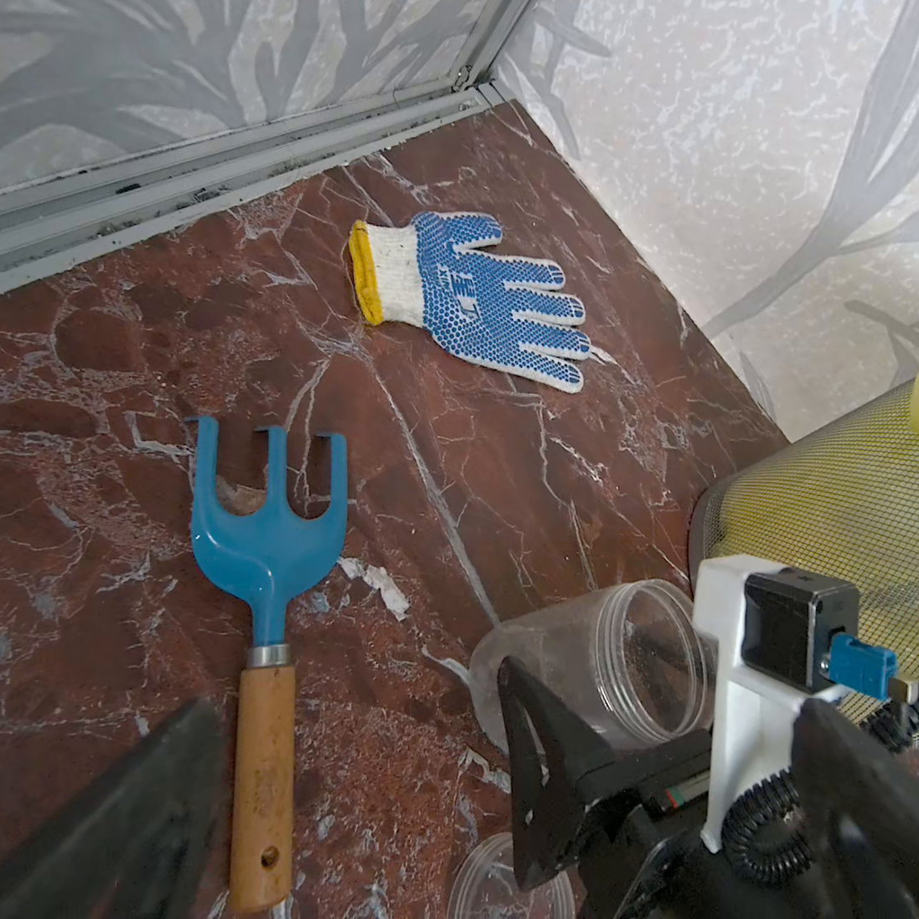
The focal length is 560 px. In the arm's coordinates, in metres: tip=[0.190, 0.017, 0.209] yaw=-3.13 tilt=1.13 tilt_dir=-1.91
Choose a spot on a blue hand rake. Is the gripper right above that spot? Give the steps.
Blue hand rake: pixel (269, 539)
Spot straight below the gripper: (232, 762)
Error right in the image ≈ -0.009 m (measured parallel to the ground, though from here the point appears right of the landing spot)
Error up in the image ≈ 0.083 m
Image right, in the arm's axes = (cos(yaw), sin(yaw)) = (cos(-3.13), sin(-3.13)) = (-1.000, -0.012)
Image up, in the arm's axes = (-sin(yaw), cos(yaw)) = (0.012, -1.000)
Move = error right · image right + error up · image up = -0.009 · (-1.000, -0.012) + 0.083 · (0.012, -1.000) = (0.010, -0.083) m
Target = tip + move = (0.190, 0.017) + (0.010, -0.083) = (0.200, -0.066) m
Length of the move = √(0.010² + (-0.083)²) = 0.084 m
Lined up (within 0.02 m)? 0.084 ≥ 0.02, so no
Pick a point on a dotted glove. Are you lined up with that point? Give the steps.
Dotted glove: pixel (478, 297)
Spot straight below the gripper: (232, 762)
Error right in the image ≈ 0.109 m
Error up in the image ≈ 0.294 m
Image right, in the arm's axes = (cos(yaw), sin(yaw)) = (cos(-3.13), sin(-3.13)) = (-1.000, -0.012)
Image up, in the arm's axes = (-sin(yaw), cos(yaw)) = (0.012, -1.000)
Move = error right · image right + error up · image up = 0.109 · (-1.000, -0.012) + 0.294 · (0.012, -1.000) = (-0.105, -0.295) m
Target = tip + move = (0.190, 0.017) + (-0.105, -0.295) = (0.085, -0.278) m
Length of the move = √((-0.105)² + (-0.295)²) = 0.313 m
Lined up (within 0.02 m)? 0.313 ≥ 0.02, so no
